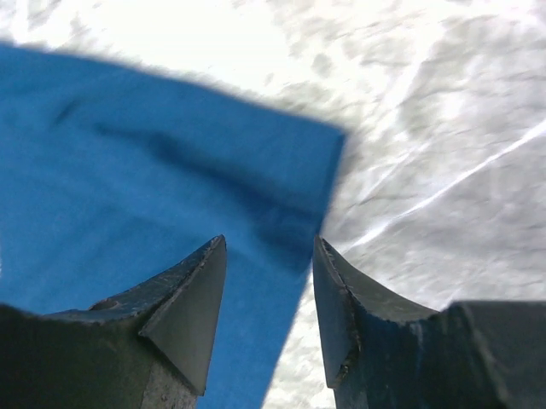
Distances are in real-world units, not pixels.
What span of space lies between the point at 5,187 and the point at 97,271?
95 millimetres

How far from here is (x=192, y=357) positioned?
94mm

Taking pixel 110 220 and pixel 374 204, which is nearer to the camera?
pixel 374 204

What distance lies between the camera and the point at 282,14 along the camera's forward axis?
164mm

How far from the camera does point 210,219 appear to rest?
0.631 feet

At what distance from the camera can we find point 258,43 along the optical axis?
6.75 inches

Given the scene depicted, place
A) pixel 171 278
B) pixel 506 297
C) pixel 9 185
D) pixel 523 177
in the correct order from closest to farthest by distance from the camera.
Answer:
pixel 171 278 < pixel 523 177 < pixel 506 297 < pixel 9 185

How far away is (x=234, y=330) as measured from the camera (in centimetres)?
23.6

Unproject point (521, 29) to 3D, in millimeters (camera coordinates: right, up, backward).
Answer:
(103, 74, -141)

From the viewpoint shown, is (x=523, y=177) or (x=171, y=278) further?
(x=523, y=177)

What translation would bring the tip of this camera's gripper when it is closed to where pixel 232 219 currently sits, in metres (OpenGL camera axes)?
(-0.022, 0.009, -0.043)

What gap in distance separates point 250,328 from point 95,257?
126 mm

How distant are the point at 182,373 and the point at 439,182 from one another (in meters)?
0.15

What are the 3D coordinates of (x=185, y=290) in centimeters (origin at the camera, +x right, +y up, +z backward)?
(-2.5, -2.3, -8.8)

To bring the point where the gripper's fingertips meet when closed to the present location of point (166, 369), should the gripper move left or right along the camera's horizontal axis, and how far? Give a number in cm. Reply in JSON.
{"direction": "left", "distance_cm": 2.0}

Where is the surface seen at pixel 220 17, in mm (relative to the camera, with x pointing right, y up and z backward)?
(-31, 96, -172)

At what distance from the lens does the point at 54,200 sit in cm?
24.0

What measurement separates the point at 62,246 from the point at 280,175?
0.18 meters

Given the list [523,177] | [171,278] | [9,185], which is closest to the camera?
[171,278]

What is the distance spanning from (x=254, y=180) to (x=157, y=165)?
0.183ft

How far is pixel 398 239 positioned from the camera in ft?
0.61

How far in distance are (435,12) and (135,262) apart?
0.758ft

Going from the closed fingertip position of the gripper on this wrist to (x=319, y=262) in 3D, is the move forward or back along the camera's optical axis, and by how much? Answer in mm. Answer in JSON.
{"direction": "back", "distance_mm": 29}

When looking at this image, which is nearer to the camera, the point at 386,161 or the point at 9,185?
the point at 386,161

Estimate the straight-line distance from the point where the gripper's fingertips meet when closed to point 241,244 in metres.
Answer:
0.05

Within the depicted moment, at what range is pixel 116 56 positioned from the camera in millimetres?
195

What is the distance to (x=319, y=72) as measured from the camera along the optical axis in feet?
0.55
